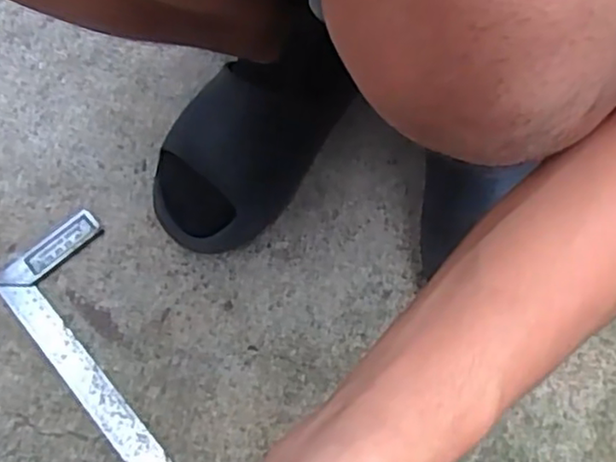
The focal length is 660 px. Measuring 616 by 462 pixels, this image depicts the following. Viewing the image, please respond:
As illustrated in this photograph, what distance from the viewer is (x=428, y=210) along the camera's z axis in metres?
0.580

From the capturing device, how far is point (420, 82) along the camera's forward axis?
18.9 cm

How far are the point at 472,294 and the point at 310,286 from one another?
0.326 meters

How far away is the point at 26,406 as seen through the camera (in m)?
0.528

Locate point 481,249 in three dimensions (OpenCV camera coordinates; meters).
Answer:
(0.069, 0.007, 0.268)

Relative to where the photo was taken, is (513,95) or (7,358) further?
(7,358)

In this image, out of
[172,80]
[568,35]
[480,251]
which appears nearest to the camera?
[568,35]

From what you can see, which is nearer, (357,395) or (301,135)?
(357,395)

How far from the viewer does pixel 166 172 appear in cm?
57.7

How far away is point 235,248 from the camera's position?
58.1cm

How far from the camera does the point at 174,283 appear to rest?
57.1 cm

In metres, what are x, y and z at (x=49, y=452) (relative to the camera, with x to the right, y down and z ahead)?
(-0.200, 0.171, 0.514)

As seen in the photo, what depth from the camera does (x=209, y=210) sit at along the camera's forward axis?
0.565 metres

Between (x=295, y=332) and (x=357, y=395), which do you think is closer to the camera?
(x=357, y=395)

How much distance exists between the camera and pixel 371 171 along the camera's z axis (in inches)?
24.15

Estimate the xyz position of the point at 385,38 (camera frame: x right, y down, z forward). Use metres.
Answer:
(0.022, -0.055, 0.186)

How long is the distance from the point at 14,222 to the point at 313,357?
0.298 metres

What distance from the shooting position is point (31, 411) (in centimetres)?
52.6

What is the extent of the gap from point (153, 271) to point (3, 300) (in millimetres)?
130

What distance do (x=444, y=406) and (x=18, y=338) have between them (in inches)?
17.54

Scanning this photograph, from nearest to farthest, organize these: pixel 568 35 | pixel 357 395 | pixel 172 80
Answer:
1. pixel 568 35
2. pixel 357 395
3. pixel 172 80

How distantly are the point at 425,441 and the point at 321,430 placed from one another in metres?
0.031

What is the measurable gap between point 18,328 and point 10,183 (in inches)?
5.66
